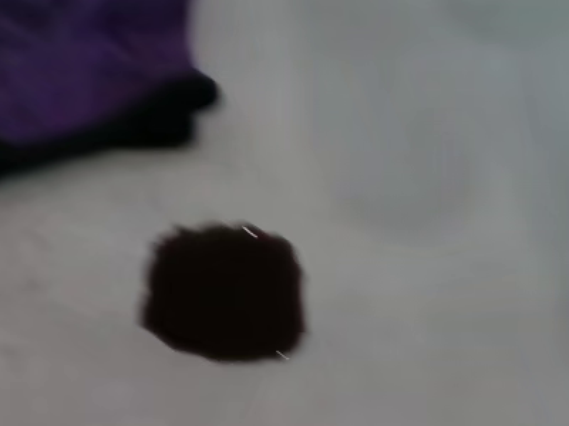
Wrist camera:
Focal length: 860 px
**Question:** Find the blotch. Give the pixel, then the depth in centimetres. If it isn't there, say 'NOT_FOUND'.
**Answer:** [224, 293], 34.0 cm

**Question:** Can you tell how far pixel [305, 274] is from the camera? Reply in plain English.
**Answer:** Close to 34.9 cm.

